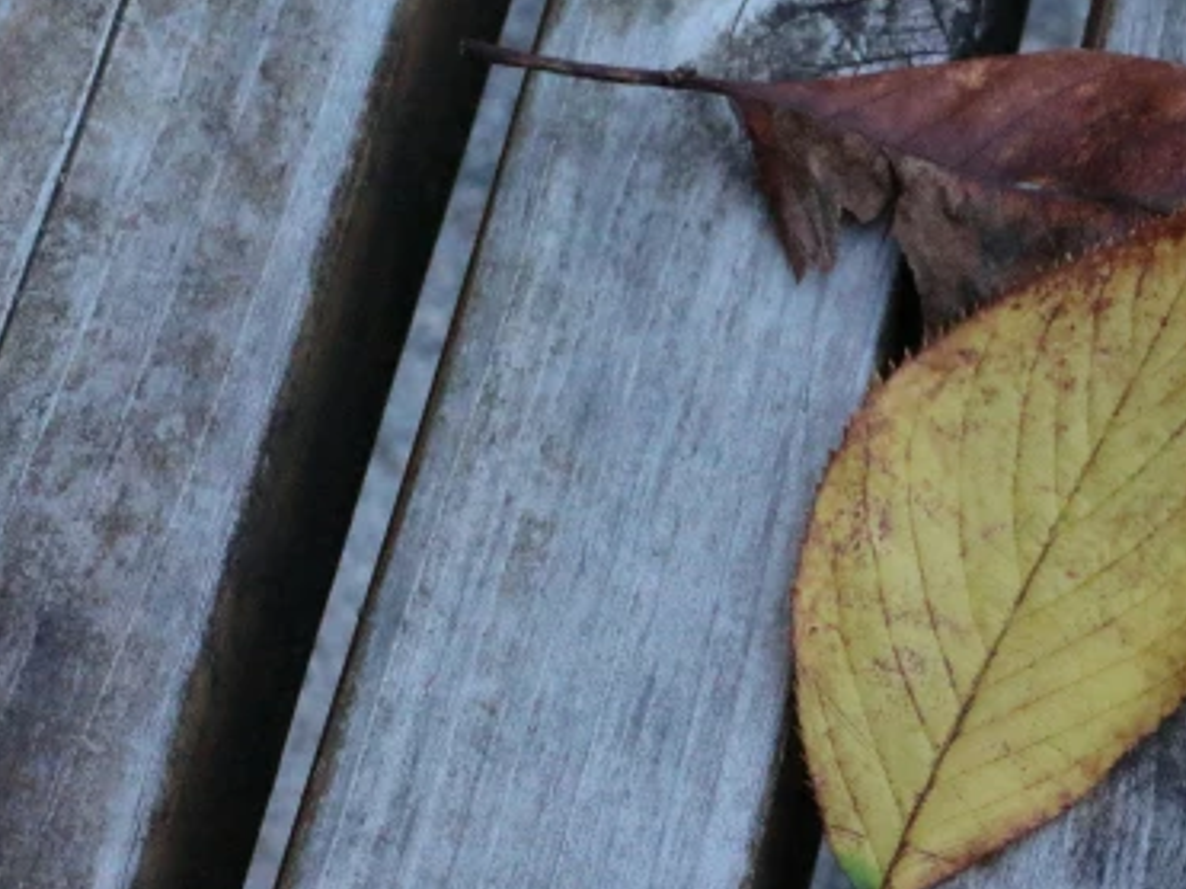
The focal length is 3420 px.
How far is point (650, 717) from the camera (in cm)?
39.2
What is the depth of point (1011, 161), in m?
0.395
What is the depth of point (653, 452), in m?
0.401
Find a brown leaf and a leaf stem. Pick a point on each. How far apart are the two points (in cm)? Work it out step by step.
Brown leaf: at (1133, 155), depth: about 39.2 cm
Leaf stem: at (596, 68), depth: about 40.6 cm
Gap across the image: about 6.4 cm
Depth gap = 40.6 - 39.2 = 1.4 cm
Total distance = sqrt(gap across the image^2 + depth gap^2) = sqrt(6.4^2 + 1.4^2) = 6.6 cm
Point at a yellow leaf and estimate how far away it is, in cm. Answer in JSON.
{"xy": [1027, 551], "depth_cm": 38.3}
